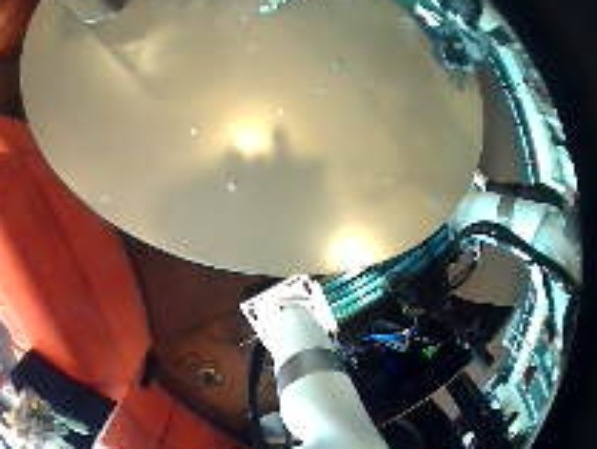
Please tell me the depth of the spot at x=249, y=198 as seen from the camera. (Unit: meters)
0.262 m
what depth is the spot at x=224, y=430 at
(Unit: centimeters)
122.4 cm
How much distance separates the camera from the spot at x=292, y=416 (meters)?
0.180 m
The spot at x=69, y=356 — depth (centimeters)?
30.7 cm
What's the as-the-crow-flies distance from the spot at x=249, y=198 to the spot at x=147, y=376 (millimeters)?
1359 mm
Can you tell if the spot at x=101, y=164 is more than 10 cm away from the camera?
yes
